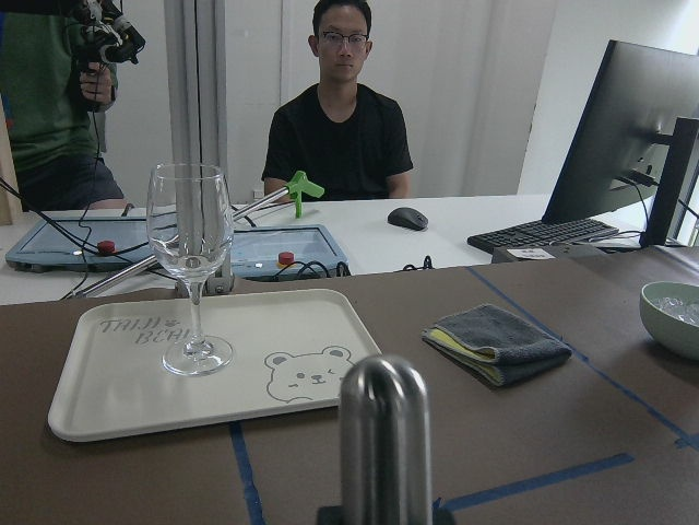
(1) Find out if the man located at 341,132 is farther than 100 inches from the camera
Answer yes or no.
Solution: No.
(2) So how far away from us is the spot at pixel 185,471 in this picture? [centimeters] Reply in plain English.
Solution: From where the picture was taken, the spot at pixel 185,471 is about 39.4 centimeters away.
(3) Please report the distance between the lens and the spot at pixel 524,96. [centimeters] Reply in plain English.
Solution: The distance from the camera to the spot at pixel 524,96 is 223.1 centimeters.
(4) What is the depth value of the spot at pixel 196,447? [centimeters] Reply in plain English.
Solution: The spot at pixel 196,447 has a depth from the camera of 41.7 centimeters.
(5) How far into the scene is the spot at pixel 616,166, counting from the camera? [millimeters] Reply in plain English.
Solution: The depth of the spot at pixel 616,166 is 976 millimeters.
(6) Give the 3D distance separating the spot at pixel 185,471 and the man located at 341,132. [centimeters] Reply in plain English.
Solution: Going straight from the spot at pixel 185,471 to the man located at 341,132 covers 143.2 centimeters.
